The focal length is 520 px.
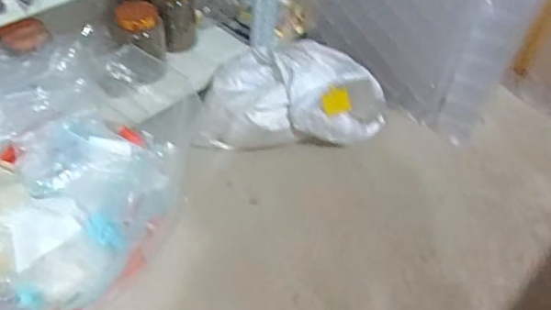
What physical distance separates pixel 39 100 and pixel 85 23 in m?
0.36

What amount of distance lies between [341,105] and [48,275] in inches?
37.45

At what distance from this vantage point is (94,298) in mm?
1165

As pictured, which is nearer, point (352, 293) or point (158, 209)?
point (158, 209)

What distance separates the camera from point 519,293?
4.648 ft

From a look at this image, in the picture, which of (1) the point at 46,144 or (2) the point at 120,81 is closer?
(1) the point at 46,144

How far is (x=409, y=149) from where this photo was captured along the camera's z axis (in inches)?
66.11

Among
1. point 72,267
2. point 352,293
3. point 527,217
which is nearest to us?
point 72,267

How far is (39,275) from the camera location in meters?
1.10

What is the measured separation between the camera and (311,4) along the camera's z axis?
188.4 centimetres

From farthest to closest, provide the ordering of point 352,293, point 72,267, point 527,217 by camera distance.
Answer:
point 527,217 > point 352,293 > point 72,267

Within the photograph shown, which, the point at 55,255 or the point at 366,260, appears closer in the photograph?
the point at 55,255

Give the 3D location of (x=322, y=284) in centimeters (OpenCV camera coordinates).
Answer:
(12.9, 35.5, 141.3)

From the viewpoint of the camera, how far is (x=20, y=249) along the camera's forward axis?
1.05m

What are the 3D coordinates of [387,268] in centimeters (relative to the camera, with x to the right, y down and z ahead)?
(31.1, 31.7, 144.5)

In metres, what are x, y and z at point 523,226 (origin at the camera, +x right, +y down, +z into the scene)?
(0.791, 0.229, 1.647)

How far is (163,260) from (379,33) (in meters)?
1.03

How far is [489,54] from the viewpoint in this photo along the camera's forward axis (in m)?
1.65

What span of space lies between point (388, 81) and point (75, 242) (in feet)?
3.83

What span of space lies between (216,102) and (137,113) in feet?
0.91

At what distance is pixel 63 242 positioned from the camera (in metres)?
1.14

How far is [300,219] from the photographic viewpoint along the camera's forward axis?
5.139 feet

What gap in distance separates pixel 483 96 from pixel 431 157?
301 mm
